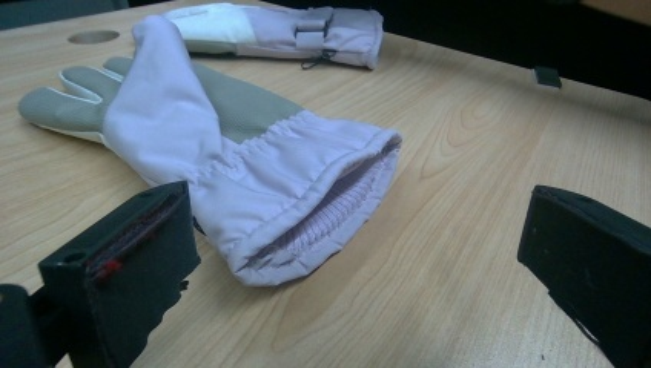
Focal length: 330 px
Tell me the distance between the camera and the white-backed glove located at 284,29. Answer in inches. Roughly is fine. 12 inches
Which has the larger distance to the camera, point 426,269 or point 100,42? Point 100,42
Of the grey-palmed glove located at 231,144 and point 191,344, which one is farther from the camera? The grey-palmed glove located at 231,144
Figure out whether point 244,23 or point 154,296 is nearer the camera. Point 154,296
